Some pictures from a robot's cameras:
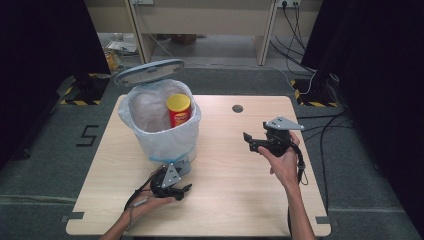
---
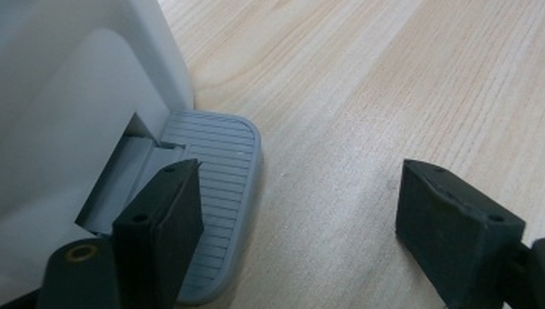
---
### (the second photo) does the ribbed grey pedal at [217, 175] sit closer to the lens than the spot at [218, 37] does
yes

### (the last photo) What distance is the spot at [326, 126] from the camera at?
I'd say 136 mm.

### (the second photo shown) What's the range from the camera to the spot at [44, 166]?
Somewhere near 86 mm.

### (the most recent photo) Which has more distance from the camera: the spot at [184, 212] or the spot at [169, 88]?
Probably the spot at [169, 88].

